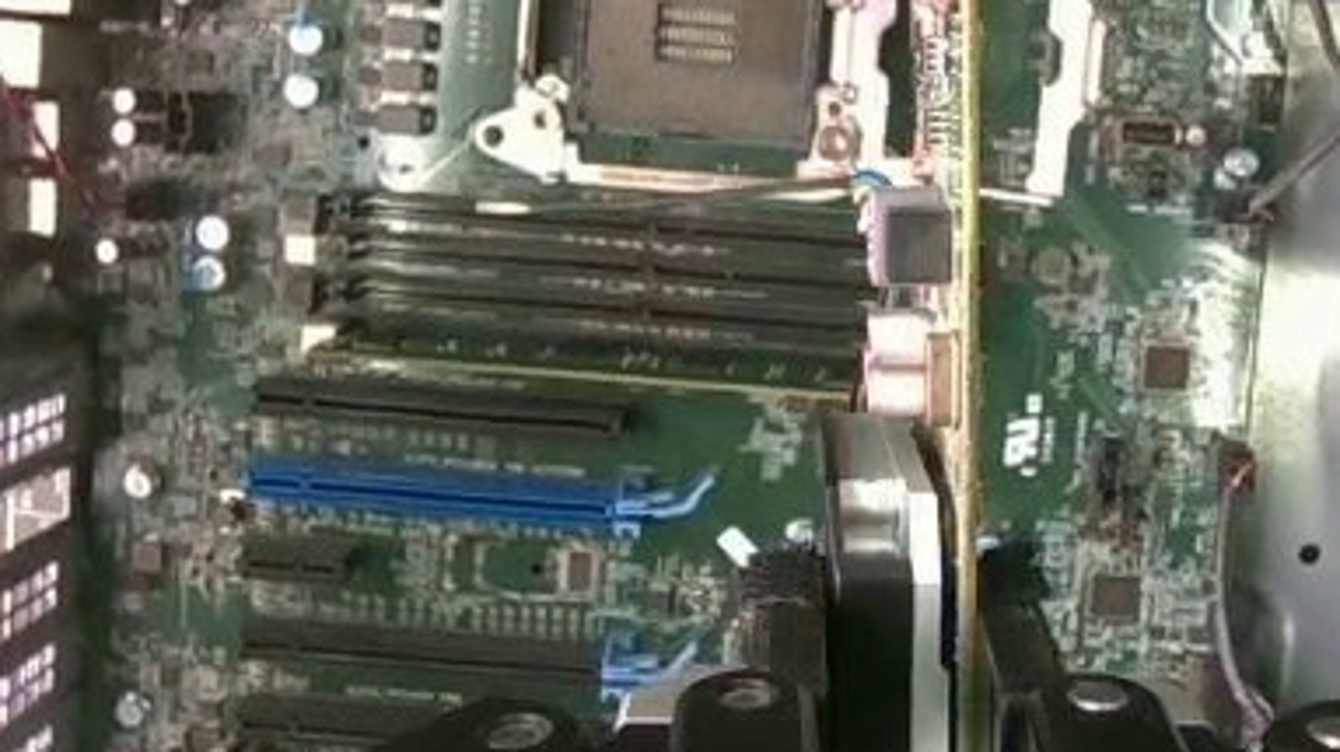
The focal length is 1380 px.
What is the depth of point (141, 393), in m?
0.338
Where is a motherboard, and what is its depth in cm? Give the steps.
Position in the image: (502, 145)
Endpoints: (94, 239), (1254, 295)
Apparent span = sqrt((1254 - 94)^2 + (295 - 239)^2) = 1161 px
Actual span: about 28.4 cm
Depth = focal length * actual span / apparent span = 1380 * 28.4 / 1161 = 33.8 cm
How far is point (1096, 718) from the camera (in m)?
0.106
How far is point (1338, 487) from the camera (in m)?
0.356
